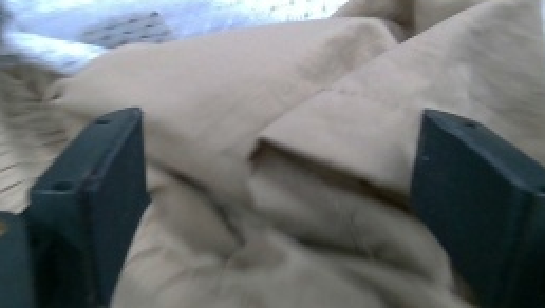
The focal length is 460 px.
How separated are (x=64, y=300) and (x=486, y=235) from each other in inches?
2.85

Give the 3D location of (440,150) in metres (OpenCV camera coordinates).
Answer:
(0.035, -0.001, 0.099)

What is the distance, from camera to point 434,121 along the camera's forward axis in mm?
105

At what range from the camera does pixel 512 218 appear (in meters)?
0.077

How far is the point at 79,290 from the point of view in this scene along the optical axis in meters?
0.073

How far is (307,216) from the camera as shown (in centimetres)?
16.1

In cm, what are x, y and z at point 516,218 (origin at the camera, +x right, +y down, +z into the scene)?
(3.9, 1.0, 7.6)

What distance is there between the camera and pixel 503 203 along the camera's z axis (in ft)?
0.258

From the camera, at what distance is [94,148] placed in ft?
0.268

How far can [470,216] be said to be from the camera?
3.50 inches

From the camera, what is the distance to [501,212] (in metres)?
0.079

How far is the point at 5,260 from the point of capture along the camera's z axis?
0.059 m

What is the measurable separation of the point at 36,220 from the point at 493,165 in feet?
0.249

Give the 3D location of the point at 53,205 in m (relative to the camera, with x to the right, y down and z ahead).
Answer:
(-0.034, 0.008, 0.069)
